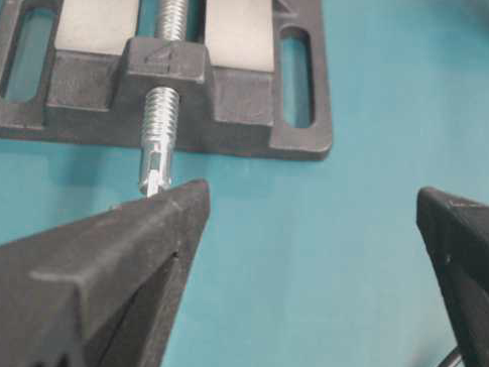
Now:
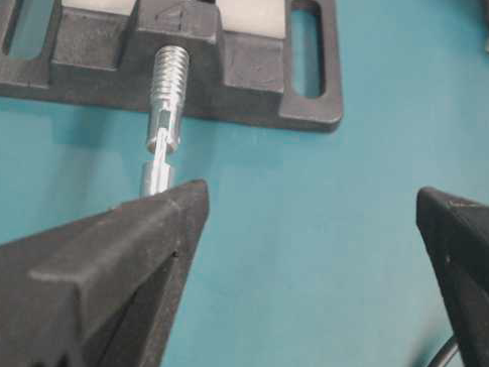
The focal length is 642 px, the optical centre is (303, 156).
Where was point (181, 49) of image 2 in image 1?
[171, 90]
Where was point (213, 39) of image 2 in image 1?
[201, 79]
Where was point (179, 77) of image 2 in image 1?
[170, 117]
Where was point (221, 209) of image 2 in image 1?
[214, 242]
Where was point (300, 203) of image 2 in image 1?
[293, 233]
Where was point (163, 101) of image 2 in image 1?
[154, 143]
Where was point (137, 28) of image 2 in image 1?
[128, 71]
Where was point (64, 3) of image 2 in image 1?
[56, 46]
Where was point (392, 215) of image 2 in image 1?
[383, 241]
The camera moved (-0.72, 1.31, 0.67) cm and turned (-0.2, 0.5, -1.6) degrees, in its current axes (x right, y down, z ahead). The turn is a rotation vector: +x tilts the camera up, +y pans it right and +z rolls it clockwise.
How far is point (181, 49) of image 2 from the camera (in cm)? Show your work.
In image 1: (171, 90)
Lens distortion: small
With the camera's turn undone = (171, 90) rotated by (0.2, -0.5, 1.6) degrees = (167, 84)
Shift in y = 84 - 49 = 35 px
Pixels from centre = 84 - 156 = -72 px
Depth = (focal length * move down - pixels from centre * move ahead) / shift = (642 * 1.31 - (-72) * 0.67) / 35 = (841.02 - (-48.24)) / 35 = 889.26 / 35 = 25.4 cm
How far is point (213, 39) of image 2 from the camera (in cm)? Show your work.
In image 1: (201, 79)
Lens distortion: small
With the camera's turn undone = (201, 79) rotated by (0.2, -0.5, 1.6) degrees = (197, 74)
Shift in y = 74 - 39 = 35 px
Pixels from centre = 74 - 156 = -82 px
Depth = (focal length * move down - pixels from centre * move ahead) / shift = (642 * 1.31 - (-82) * 0.67) / 35 = (841.02 - (-54.94)) / 35 = 895.96 / 35 = 25.6 cm
